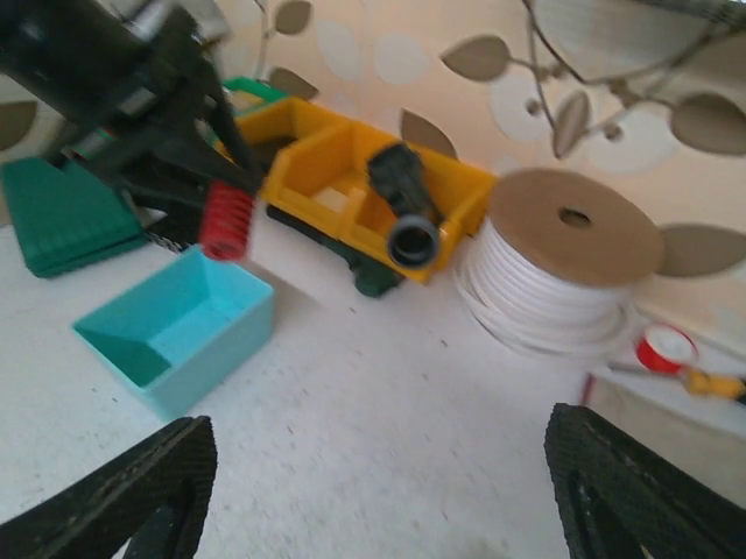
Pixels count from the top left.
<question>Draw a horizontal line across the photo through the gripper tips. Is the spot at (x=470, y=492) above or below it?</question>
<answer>below</answer>
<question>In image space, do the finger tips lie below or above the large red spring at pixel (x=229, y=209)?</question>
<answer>below</answer>
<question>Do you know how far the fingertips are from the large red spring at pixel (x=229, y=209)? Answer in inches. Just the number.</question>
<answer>7.9</answer>
